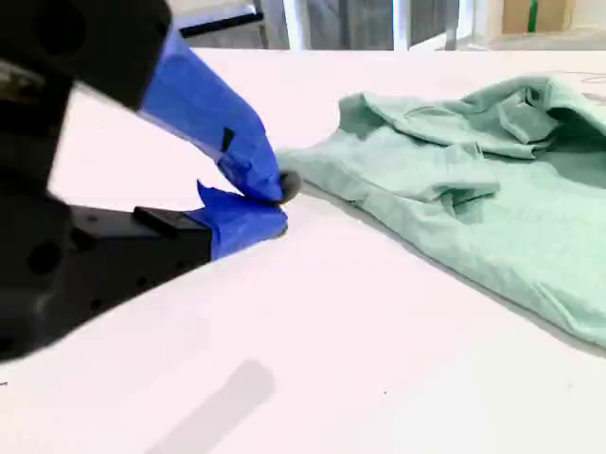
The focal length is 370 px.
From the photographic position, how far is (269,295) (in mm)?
131

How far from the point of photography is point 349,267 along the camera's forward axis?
0.455 ft

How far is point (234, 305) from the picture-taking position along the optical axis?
129mm

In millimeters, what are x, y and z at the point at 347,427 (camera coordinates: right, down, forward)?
(10, 47, 88)

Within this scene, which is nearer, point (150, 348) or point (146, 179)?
point (150, 348)

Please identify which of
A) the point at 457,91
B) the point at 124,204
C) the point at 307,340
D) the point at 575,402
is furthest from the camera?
the point at 457,91

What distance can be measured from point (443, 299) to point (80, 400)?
11.2 centimetres

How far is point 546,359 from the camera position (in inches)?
3.79

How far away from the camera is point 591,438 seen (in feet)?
0.261

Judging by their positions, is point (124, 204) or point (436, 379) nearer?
point (436, 379)

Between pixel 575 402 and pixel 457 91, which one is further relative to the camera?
pixel 457 91

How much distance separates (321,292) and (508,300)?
59 millimetres

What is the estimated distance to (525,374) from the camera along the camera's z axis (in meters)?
0.094

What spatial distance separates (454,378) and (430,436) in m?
0.017

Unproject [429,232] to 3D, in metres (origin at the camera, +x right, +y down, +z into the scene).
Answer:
(0.046, 0.000, 0.138)

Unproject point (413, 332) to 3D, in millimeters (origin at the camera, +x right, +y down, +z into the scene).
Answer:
(32, 30, 110)

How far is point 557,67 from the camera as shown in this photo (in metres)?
0.329

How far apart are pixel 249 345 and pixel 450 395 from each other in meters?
0.058

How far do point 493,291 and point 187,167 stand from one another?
0.198 metres

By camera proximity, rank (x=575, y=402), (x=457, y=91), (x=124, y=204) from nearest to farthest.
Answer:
(x=575, y=402)
(x=124, y=204)
(x=457, y=91)

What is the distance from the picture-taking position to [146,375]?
0.109 meters

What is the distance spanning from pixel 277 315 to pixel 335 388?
33 mm

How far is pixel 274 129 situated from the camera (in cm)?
29.0
